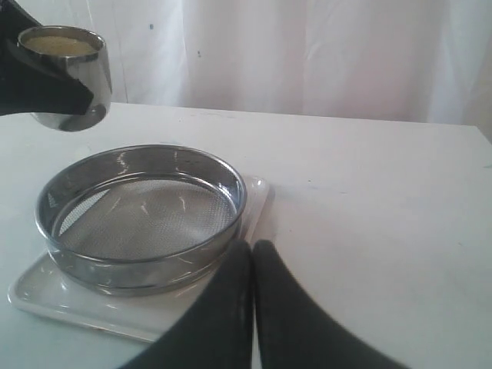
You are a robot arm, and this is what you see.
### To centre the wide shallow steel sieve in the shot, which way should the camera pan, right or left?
left

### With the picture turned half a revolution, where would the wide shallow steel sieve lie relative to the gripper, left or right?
right

